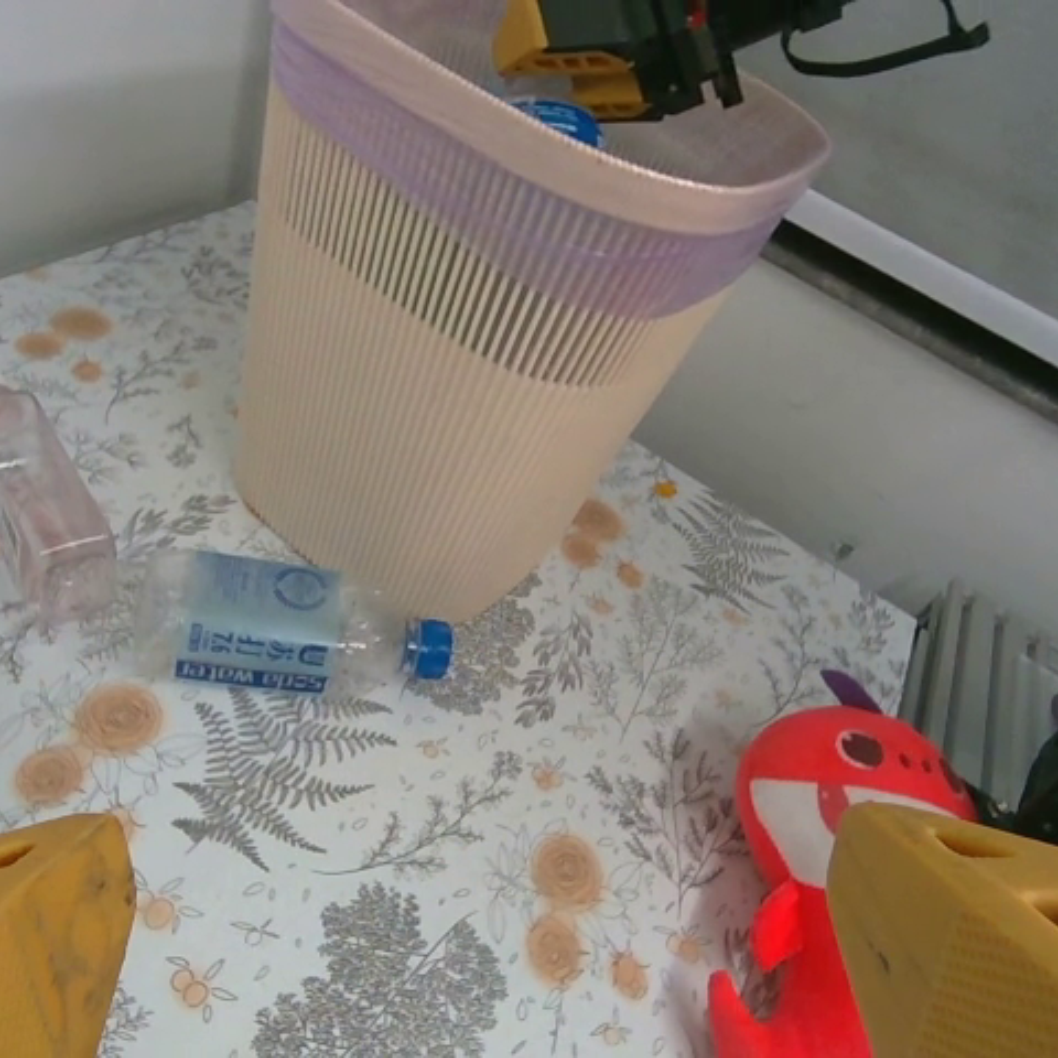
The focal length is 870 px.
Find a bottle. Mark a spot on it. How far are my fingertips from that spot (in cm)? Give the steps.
Where the fingertips would meet: at (479, 852), depth ≈ 9.3 cm
Bottle: at (223, 618), depth ≈ 41.9 cm
Ahead = object depth - fingertip depth = 41.9 - 9.3 = 32.6 cm
Right of the fingertips ≈ -11.7 cm
Down from the fingertips ≈ 0.8 cm
Straight-line distance = √(ahead² + right² + down²) = √(32.6² + (-11.7)² + 0.8²) = 34.6 cm
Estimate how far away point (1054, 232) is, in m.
0.627
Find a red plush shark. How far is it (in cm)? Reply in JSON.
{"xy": [832, 759], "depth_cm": 43.7}
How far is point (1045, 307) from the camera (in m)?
0.653
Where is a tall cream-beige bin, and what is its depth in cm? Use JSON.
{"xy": [483, 292], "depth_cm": 36.1}
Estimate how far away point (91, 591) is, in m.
0.442
